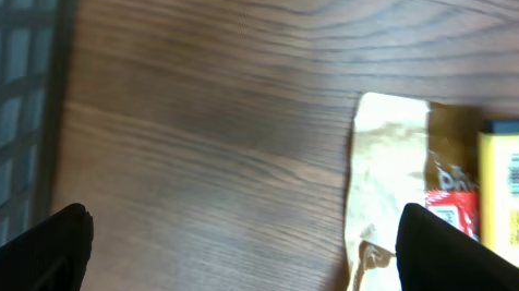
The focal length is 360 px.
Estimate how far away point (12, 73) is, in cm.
17.7
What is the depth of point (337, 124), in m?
0.240
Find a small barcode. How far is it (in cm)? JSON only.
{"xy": [517, 164], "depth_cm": 19.1}
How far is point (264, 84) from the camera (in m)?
0.241
